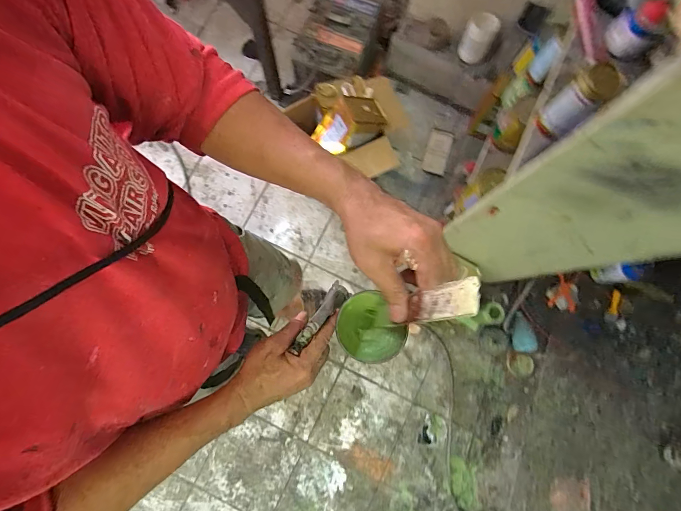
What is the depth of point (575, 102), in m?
0.581
